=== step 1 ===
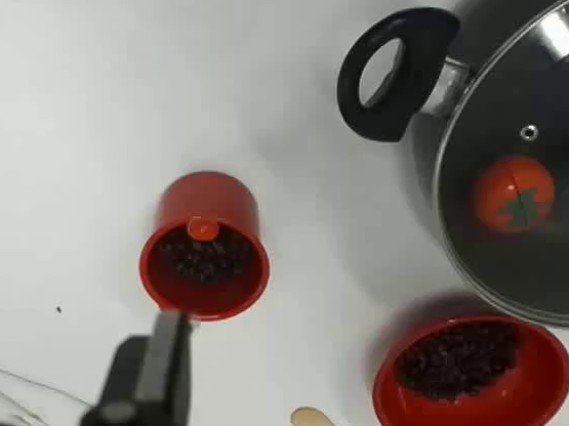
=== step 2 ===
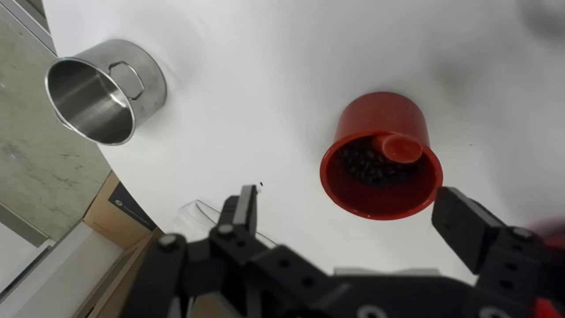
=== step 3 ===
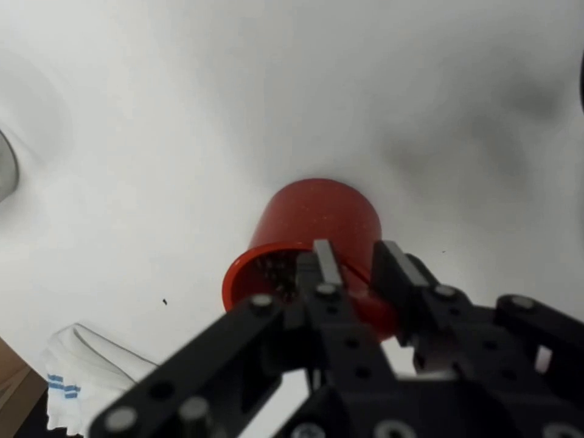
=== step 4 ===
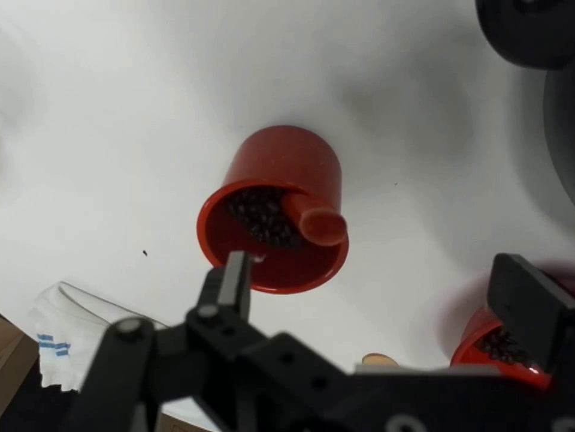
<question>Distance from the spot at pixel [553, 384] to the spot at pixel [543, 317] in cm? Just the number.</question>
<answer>5.0</answer>
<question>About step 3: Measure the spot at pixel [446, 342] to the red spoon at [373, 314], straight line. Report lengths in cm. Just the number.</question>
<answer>4.0</answer>
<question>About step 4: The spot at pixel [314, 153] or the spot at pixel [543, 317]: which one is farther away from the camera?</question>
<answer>spot at pixel [314, 153]</answer>
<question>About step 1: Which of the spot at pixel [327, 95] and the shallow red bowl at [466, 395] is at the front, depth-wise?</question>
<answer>spot at pixel [327, 95]</answer>
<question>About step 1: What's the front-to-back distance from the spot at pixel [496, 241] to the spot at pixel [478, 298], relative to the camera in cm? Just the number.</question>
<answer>9.9</answer>
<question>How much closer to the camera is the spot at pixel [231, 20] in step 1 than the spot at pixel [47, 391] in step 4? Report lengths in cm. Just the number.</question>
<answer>32.9</answer>
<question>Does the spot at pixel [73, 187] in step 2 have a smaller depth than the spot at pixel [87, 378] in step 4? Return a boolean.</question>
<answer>False</answer>
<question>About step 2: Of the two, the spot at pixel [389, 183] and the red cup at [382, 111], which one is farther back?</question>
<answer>spot at pixel [389, 183]</answer>
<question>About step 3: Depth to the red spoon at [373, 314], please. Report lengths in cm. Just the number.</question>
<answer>14.6</answer>
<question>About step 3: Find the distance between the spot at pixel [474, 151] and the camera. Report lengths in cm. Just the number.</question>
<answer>26.6</answer>
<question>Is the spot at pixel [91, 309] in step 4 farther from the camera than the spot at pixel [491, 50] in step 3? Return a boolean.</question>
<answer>True</answer>
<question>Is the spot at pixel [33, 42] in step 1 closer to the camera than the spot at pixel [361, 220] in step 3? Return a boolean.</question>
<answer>False</answer>
